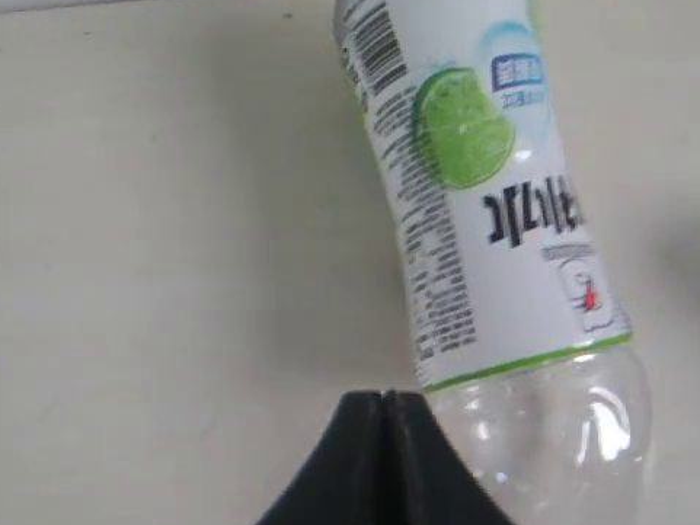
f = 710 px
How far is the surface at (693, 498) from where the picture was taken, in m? 0.252 m.
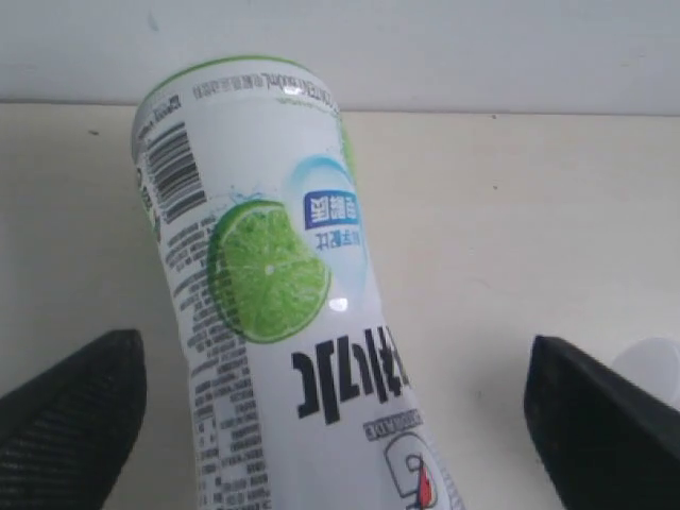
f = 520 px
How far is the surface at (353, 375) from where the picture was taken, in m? 0.128 m.
